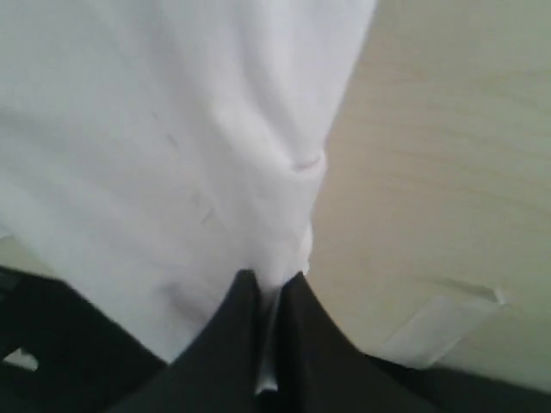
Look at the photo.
Q: How far off is the surface at 101,251 from whoever took this picture?
A: 21.6 centimeters
Q: Say the depth of the surface at 138,42.
A: 17.5 centimeters
Q: How far off is the surface at 308,321 from the surface at 170,156?
A: 12.2 centimeters
Q: Depth estimate for the surface at 332,40, please.
A: 15.7 centimeters
